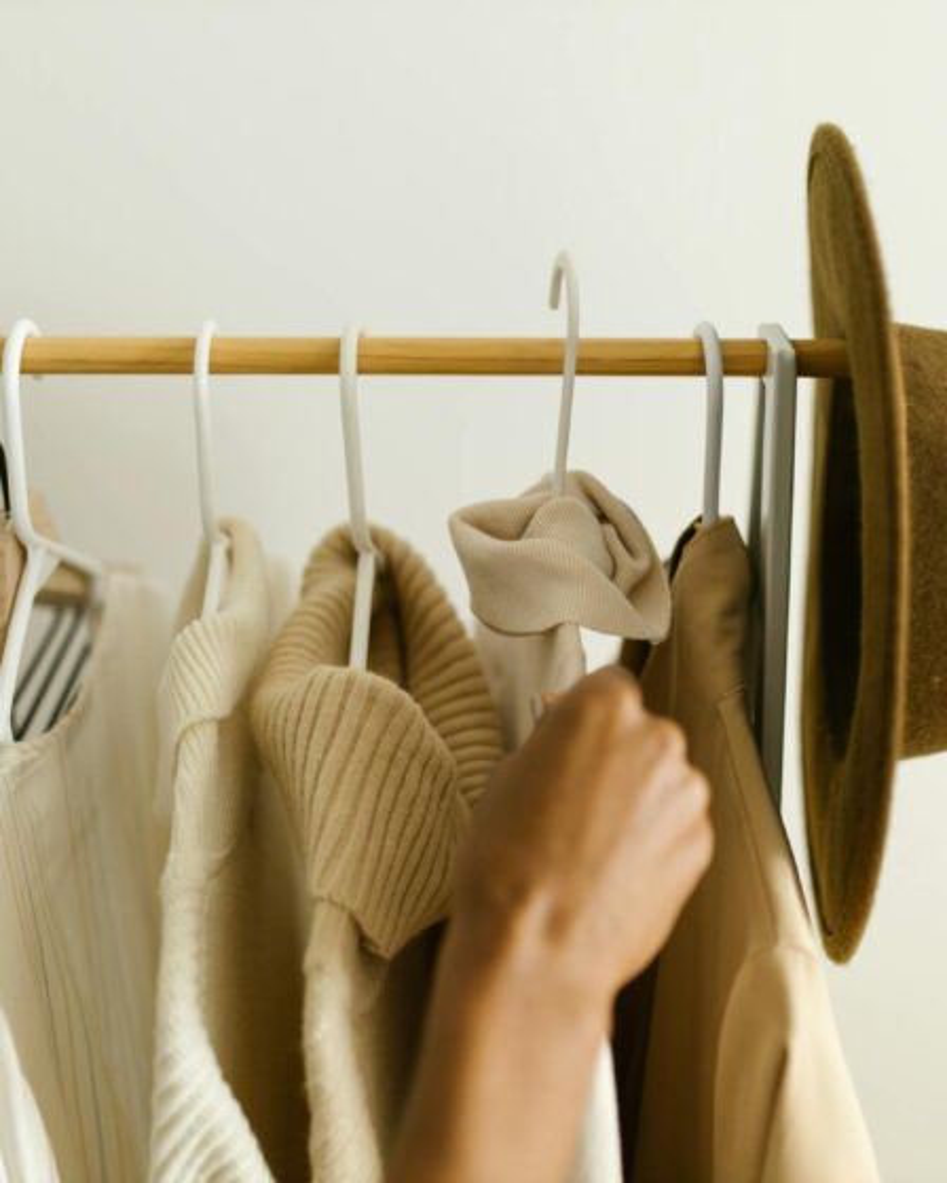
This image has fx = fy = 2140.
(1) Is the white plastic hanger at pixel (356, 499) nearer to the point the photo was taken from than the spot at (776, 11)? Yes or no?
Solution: Yes
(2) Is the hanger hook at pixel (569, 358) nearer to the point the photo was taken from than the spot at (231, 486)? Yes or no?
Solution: Yes
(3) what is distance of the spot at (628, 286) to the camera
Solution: 122.7 centimetres
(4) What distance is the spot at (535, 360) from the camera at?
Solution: 92.5 centimetres
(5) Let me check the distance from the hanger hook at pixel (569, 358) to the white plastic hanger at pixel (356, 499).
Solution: 11.8 centimetres
